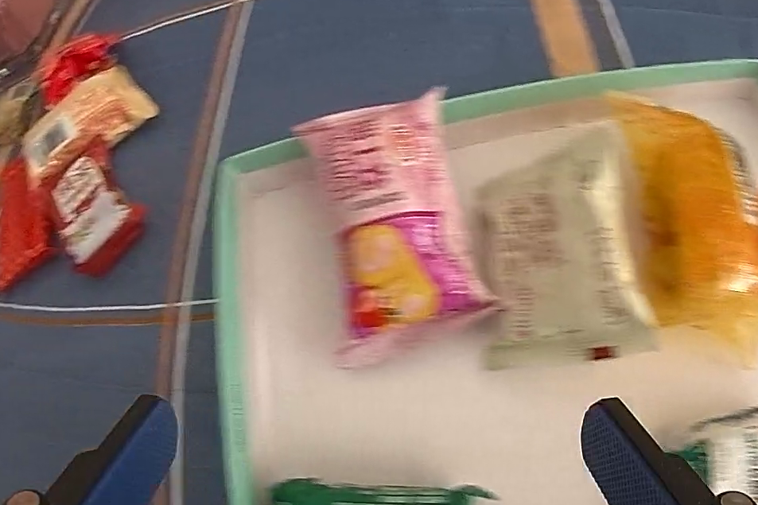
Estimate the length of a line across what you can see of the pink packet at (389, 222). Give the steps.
True span: about 9.3 cm
Edges: (362, 109), (418, 337)
Span in pixels = sqrt((418 - 362)^2 + (337 - 109)^2) = 235 px
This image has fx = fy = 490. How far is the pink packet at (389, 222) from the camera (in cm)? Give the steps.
Depth = focal length * true span / span in pixels = 490 * 9.3 / 235 = 19.4 cm
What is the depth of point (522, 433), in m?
0.172
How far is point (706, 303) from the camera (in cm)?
14.2
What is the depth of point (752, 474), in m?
0.121
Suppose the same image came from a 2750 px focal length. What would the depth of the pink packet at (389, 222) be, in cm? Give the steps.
Depth = focal length * true span / span in pixels = 2750 * 9.3 / 235 = 108.8 cm
